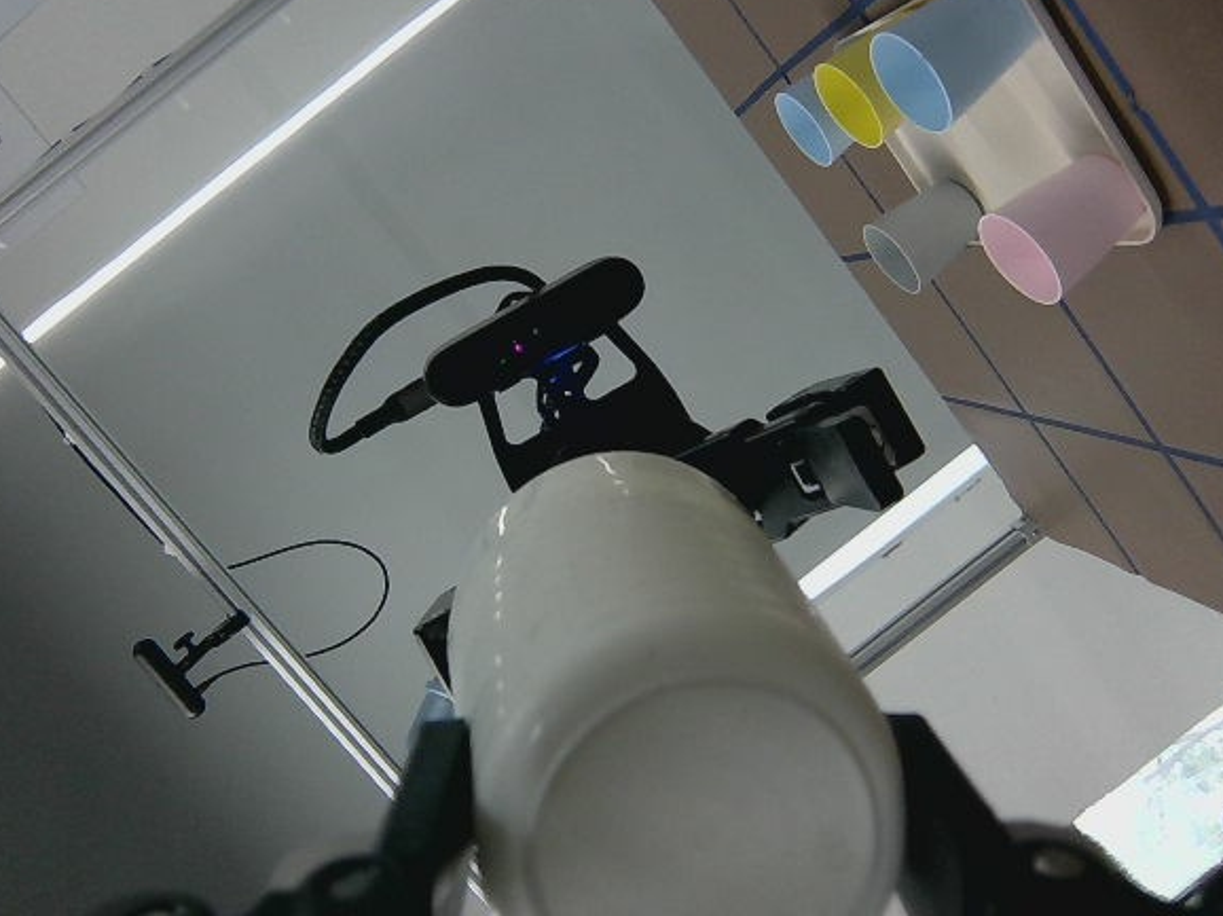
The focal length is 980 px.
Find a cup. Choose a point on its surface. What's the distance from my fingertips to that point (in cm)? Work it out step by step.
Where the fingertips would meet: pixel (672, 765), depth ≈ 16.0 cm
Cup: pixel (1048, 237), depth ≈ 63.1 cm
Forward = object depth − fingertip depth = 63.1 − 16.0 = 47.1 cm
Right of the fingertips ≈ 27.8 cm
Down from the fingertips ≈ -16.9 cm
Straight-line distance = √(forward² + right² + down²) = √(47.1² + 27.8² + (-16.9)²) = 57.2 cm
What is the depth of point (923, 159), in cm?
89.1
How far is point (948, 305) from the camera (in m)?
1.052
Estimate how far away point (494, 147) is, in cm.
231.7
